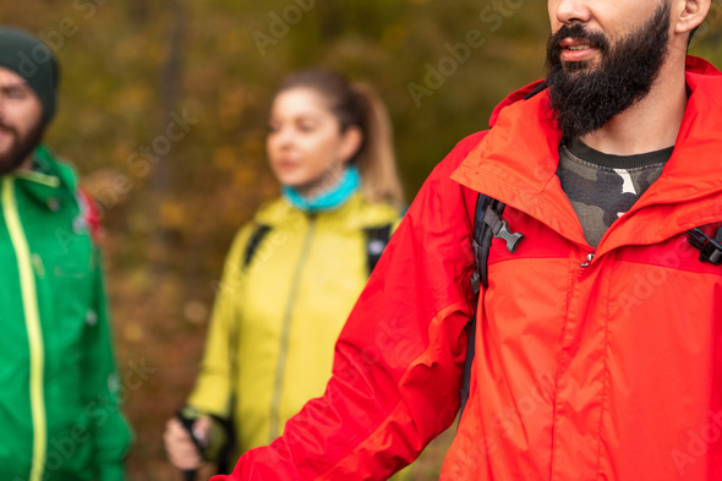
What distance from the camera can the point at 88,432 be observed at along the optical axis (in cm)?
346

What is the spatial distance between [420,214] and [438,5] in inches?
345

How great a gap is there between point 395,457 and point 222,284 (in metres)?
1.80

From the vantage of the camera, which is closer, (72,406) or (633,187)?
(633,187)

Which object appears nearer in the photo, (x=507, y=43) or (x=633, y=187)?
(x=633, y=187)

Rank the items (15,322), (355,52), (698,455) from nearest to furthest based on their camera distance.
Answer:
(698,455), (15,322), (355,52)

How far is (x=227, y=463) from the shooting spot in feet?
11.6

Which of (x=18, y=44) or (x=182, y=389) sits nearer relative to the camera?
(x=18, y=44)

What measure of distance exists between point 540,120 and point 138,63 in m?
10.3

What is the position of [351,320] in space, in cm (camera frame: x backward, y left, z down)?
(-216, 2, 21)

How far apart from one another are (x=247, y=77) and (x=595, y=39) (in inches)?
371

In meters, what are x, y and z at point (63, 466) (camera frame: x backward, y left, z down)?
(-3.24, 1.15, 0.88)

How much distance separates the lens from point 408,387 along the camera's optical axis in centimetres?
207

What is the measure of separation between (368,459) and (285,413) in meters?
1.32

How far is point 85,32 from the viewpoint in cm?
1161

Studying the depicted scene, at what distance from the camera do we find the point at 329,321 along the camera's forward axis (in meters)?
3.35

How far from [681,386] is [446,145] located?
875 cm

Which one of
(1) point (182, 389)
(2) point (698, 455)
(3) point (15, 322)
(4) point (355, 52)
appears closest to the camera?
(2) point (698, 455)

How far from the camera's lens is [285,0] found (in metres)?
10.0

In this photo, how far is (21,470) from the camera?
3.10 metres

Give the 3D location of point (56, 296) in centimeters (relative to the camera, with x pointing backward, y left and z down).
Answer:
(-335, 122, 23)

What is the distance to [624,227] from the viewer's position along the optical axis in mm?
1781

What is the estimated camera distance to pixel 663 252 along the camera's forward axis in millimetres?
1783
